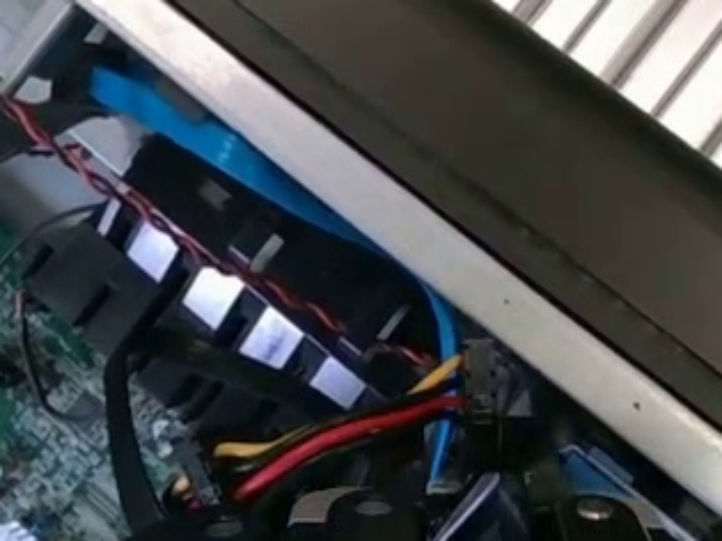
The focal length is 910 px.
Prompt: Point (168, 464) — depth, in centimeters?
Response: 33.1 cm.

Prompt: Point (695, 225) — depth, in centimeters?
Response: 15.4 cm.

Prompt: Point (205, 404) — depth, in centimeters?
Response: 25.0 cm.

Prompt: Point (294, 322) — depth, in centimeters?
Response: 22.9 cm.

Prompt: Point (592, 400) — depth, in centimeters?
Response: 15.7 cm.

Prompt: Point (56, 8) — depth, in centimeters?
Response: 18.0 cm.

